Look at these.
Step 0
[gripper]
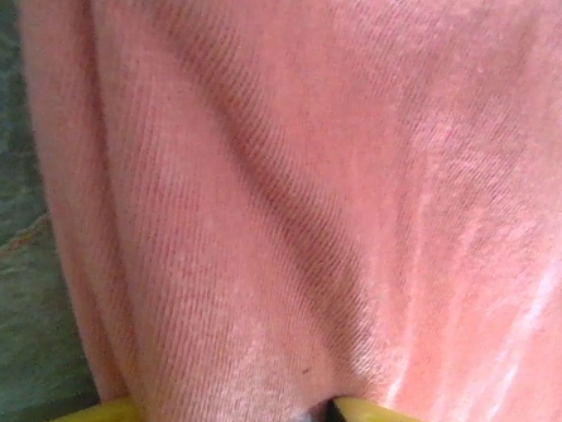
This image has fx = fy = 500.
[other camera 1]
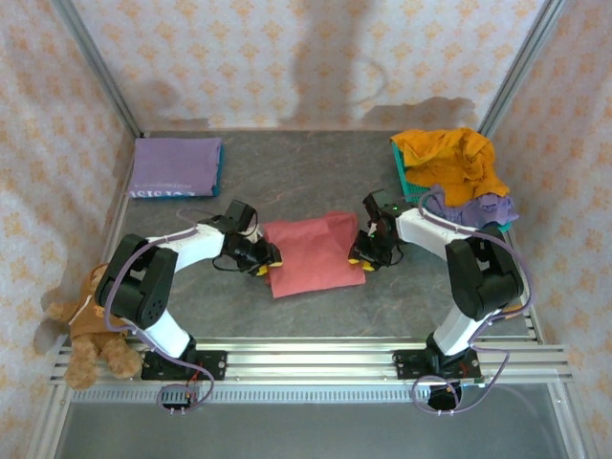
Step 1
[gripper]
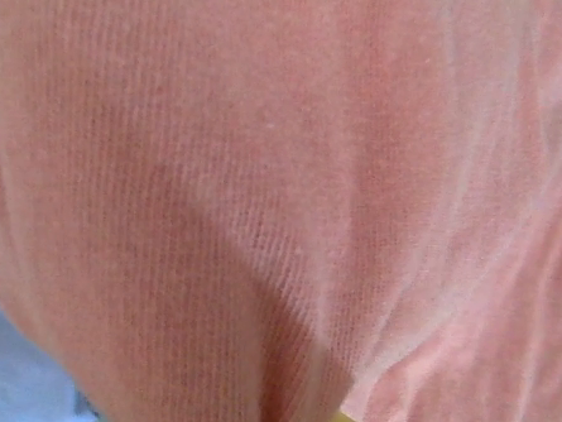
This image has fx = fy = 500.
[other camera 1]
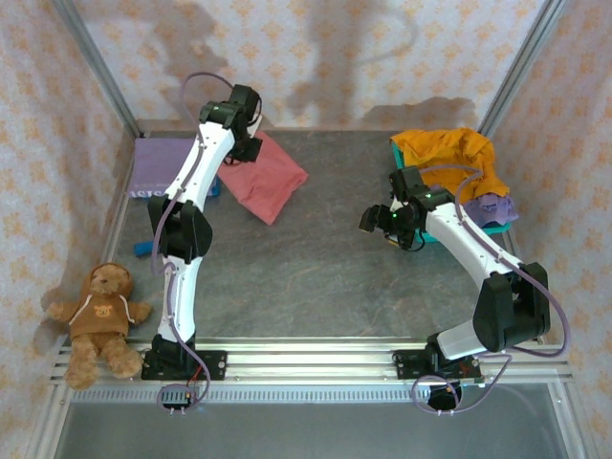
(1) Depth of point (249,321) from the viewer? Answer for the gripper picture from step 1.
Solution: 6.2 cm
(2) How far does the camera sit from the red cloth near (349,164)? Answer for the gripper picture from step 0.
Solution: 8.7 cm
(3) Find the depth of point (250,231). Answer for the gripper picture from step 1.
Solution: 6.4 cm
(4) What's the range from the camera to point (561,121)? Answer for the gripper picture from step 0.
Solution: 13.6 cm
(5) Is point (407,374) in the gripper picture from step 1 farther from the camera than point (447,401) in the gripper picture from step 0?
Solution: yes
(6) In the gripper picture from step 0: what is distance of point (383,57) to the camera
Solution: 8.8 cm
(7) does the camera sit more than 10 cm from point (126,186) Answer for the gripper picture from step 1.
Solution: no
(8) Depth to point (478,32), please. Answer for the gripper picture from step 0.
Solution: 10.2 cm
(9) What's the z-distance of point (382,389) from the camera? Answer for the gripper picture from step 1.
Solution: 21.3 cm
